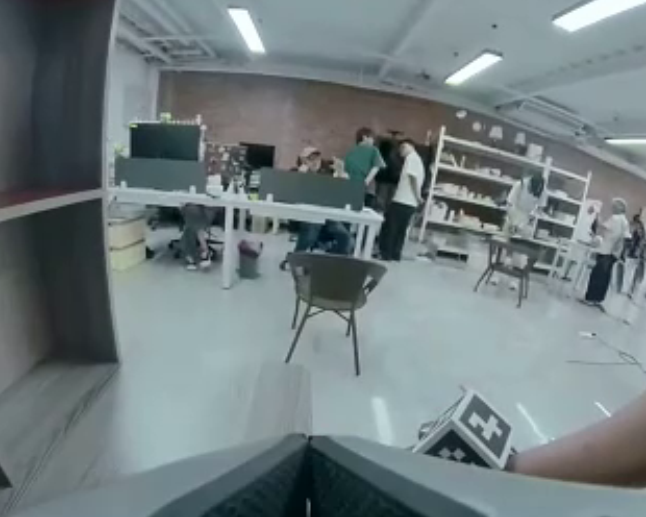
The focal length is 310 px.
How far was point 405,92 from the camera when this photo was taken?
4675mm

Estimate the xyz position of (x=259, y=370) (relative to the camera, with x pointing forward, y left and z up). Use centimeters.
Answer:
(49.3, 10.4, -18.5)

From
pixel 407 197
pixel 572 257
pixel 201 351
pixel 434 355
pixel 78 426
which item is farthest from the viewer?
pixel 572 257

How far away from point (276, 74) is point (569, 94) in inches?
172.03

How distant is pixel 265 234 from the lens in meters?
4.546

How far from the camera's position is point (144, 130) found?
7.301 ft

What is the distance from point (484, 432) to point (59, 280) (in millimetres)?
593

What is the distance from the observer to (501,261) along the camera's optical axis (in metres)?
3.865

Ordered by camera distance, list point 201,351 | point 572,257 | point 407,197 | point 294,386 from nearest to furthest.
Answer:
point 294,386 < point 201,351 < point 407,197 < point 572,257

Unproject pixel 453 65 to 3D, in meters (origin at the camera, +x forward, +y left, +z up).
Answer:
(4.069, -1.887, 2.787)

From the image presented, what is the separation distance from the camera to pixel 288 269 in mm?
3194

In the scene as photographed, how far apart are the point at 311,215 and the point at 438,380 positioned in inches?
56.92

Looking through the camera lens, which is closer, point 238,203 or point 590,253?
point 238,203

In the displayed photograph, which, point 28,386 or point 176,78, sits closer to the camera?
point 28,386

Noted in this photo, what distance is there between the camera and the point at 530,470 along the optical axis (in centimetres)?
22.1

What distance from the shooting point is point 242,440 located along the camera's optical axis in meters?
0.346

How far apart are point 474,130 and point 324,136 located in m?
2.432

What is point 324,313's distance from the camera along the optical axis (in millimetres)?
2354

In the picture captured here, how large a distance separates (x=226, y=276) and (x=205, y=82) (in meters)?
3.871

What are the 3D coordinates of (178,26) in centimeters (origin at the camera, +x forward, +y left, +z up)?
(333.6, 178.7, 302.7)

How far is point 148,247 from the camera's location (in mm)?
3278

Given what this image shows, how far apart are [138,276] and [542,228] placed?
5988 mm

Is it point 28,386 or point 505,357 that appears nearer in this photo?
point 28,386
